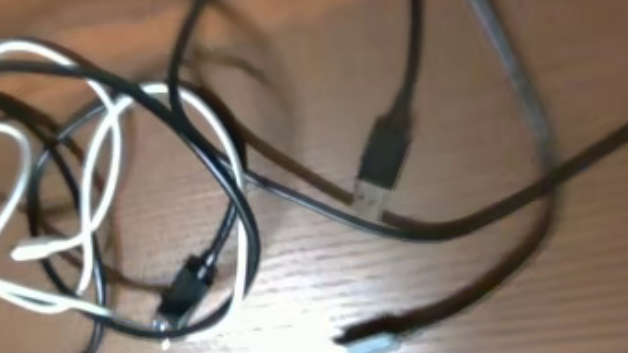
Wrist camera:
What is the distance between the camera and pixel x=627, y=113? 9.2 inches
What's the camera depth reading for pixel x=398, y=180? 9.6 inches
what is distance of pixel x=185, y=276 to the camera 10.1 inches
What is the distance between the camera and pixel x=388, y=45? 9.3 inches
What distance is there between pixel x=398, y=180 and pixel x=187, y=91? 3.6 inches
What's the camera's distance to pixel x=102, y=270? 10.3 inches
Pixel x=187, y=91 is less than 20 inches from camera, true? True or false? true
Estimate how far from the lens pixel x=553, y=281 is. 9.7 inches
